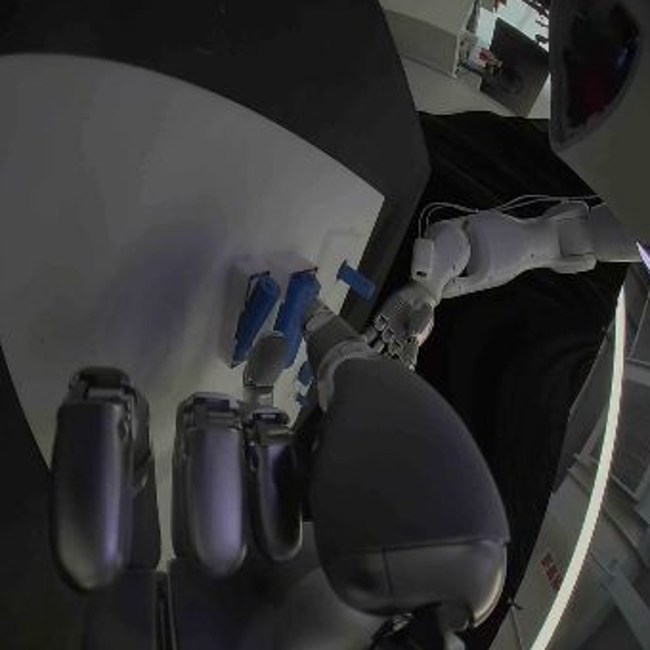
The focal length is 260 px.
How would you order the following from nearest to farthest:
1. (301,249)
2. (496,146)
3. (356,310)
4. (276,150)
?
(276,150), (301,249), (356,310), (496,146)

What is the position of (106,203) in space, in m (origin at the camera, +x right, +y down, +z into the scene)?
(-0.069, -0.035, 0.062)

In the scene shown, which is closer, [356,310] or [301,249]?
[301,249]

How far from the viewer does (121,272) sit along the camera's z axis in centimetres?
7.7

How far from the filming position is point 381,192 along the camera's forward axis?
33.7 cm

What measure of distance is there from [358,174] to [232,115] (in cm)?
17.3

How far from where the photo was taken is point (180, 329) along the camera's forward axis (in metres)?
0.119

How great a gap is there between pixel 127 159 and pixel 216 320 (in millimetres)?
93

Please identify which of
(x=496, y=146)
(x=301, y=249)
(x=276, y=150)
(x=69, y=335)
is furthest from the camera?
(x=496, y=146)

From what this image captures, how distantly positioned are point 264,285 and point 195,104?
0.079 metres

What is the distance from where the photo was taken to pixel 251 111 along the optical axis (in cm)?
10.2

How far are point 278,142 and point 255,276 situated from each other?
61 mm

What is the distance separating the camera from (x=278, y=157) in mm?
133

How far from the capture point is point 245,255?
0.144 meters

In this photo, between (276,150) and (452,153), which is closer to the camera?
(276,150)

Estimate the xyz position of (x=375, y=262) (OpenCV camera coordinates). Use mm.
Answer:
(103, -102, 520)

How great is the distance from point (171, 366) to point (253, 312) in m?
0.052

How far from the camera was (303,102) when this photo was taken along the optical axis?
0.422ft

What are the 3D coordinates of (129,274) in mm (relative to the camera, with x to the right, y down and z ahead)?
(-73, -18, 80)

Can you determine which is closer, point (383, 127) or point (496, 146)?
point (383, 127)

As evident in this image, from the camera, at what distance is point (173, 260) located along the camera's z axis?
99mm

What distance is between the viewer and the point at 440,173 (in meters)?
1.198

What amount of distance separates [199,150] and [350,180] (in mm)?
169
